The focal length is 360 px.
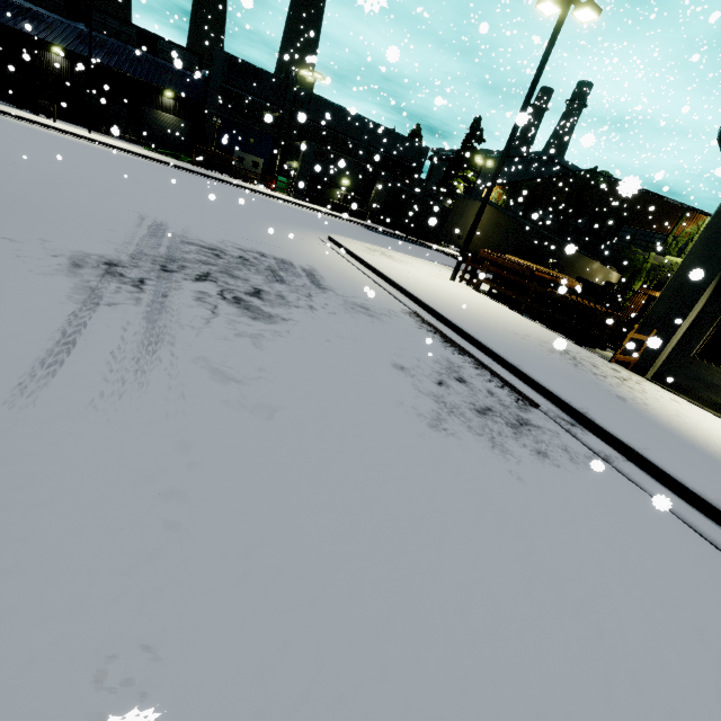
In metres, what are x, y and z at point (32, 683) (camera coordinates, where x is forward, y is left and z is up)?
(1.48, 1.34, -1.32)

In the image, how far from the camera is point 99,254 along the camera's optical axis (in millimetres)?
6090

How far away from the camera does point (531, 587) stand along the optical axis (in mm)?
2682

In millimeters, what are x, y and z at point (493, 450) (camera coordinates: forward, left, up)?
(4316, -1598, -1072)

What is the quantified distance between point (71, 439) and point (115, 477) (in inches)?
19.2

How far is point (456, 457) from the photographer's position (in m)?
3.91

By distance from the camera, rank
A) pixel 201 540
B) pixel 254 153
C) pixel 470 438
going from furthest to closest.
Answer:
pixel 254 153
pixel 470 438
pixel 201 540

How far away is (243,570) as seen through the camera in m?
2.16

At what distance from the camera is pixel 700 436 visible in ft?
21.4

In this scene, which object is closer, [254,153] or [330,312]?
[330,312]

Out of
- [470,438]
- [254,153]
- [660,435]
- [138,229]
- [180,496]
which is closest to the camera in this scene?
[180,496]

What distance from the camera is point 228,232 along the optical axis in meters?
11.2

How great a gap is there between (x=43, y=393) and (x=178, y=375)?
1.05 m

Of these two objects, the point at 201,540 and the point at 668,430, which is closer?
the point at 201,540

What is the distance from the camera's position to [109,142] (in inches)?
1008

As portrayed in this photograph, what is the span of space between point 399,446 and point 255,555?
1.90 m

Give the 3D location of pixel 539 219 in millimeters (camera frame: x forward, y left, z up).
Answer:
(34562, -17119, 13555)

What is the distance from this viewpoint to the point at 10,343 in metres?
3.32

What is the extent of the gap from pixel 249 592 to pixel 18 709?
0.96 meters

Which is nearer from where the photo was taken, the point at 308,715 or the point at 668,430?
the point at 308,715

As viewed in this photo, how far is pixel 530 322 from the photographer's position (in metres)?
12.1

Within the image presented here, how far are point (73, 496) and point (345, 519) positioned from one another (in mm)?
1764

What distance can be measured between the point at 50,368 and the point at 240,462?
195 centimetres
